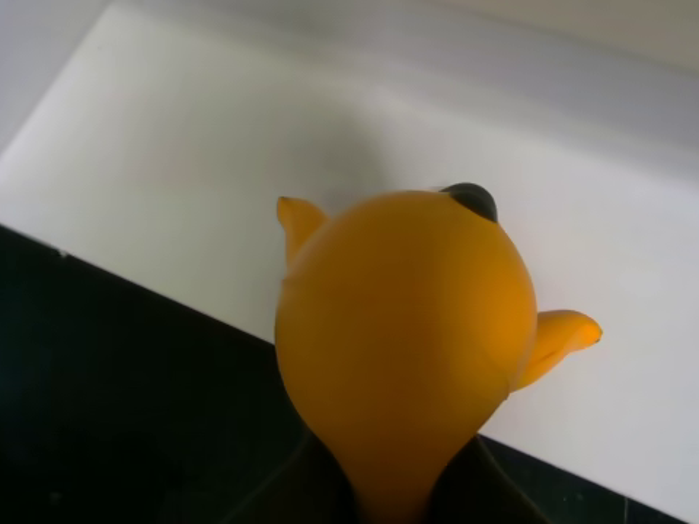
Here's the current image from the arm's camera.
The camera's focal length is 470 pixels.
Q: How far is the orange toy located at (407, 342) from me, looking through this camera?
A) 7.0 centimetres
B) 22.9 centimetres
C) 3.8 centimetres
D) 12.6 centimetres
A: A
Q: i need the depth for pixel (184, 364)
A) 29.5 centimetres
B) 14.6 centimetres
A: A
Q: What's the depth of pixel (219, 294) in this frame?
A) 94.8 centimetres
B) 44.5 centimetres
C) 201.7 centimetres
D) 20.9 centimetres
A: D
Q: How much is the distance from pixel (178, 272) to the orange toy located at (407, 342)?
A) 63.0 centimetres
B) 26.2 centimetres
C) 16.9 centimetres
D) 40.6 centimetres
A: C
Q: Work out how far pixel (589, 223) is from the camera's viewpoint.
A) 20.0 centimetres
B) 9.3 centimetres
A: A
